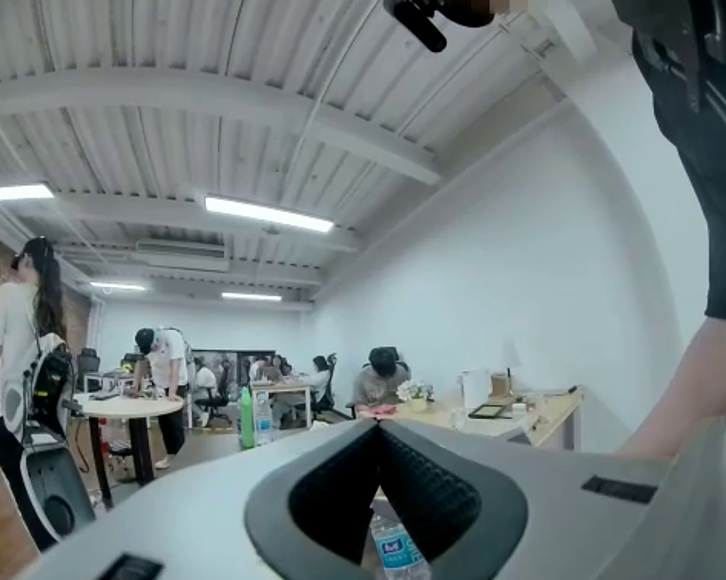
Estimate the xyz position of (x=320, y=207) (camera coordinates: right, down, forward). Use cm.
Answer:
(-59.8, -113.3, 310.8)

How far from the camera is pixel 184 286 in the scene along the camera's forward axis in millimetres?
4407

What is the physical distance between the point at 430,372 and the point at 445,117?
8.388 feet

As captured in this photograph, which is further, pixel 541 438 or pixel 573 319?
pixel 573 319

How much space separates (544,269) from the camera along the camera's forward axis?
1.394 m

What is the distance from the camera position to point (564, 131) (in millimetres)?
1210

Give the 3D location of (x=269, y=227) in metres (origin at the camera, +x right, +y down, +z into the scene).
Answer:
(-1.027, -0.684, 2.440)

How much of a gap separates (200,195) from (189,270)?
2426 millimetres

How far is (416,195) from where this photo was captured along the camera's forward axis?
8.356ft

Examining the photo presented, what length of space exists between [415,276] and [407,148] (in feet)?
4.536

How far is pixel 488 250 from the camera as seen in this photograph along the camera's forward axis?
182.4 centimetres

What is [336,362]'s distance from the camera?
172.20 inches

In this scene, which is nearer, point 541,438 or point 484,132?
point 541,438

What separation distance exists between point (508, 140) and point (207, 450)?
2760 mm

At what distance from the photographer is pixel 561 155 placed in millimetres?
1257

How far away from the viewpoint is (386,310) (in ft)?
10.231

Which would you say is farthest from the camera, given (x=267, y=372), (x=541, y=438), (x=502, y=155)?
(x=267, y=372)
